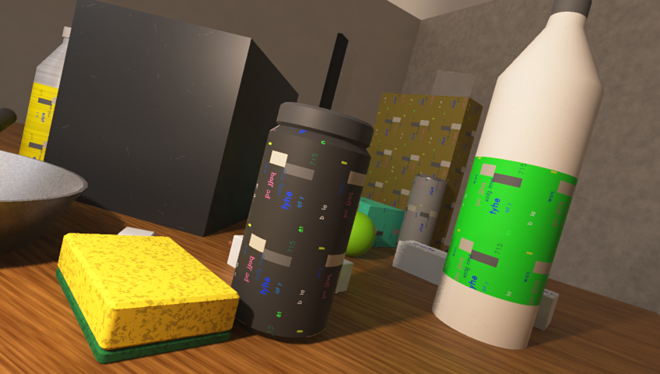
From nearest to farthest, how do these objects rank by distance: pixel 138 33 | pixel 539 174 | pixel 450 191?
pixel 539 174 < pixel 138 33 < pixel 450 191

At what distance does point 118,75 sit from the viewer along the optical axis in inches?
16.37

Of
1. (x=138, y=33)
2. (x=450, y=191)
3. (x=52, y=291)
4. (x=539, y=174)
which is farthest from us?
(x=450, y=191)

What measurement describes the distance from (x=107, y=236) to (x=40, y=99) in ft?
1.103

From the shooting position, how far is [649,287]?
6.976 feet

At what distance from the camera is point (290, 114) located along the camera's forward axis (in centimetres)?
23.1

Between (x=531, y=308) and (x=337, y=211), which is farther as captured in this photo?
(x=531, y=308)

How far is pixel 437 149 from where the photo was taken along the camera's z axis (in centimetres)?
66.6

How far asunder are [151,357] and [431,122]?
59.8 cm

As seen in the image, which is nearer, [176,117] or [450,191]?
[176,117]

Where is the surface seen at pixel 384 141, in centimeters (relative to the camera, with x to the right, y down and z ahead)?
(10.9, -9.1, 75.5)

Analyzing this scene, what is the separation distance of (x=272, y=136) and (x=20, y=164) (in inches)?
11.36

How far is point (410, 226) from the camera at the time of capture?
24.19 inches

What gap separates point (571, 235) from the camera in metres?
2.515

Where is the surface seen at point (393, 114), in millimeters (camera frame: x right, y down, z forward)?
(125, -144, 749)

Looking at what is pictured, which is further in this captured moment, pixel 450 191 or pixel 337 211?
pixel 450 191

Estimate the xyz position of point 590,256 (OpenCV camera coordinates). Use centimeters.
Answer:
(164.6, 44.0, 240.0)

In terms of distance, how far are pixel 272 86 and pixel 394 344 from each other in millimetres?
374

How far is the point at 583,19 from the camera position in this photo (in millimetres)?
333

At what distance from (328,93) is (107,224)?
223.9 cm

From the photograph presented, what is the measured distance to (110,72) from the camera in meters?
0.416

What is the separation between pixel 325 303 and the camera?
0.798 ft

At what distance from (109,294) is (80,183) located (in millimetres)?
192
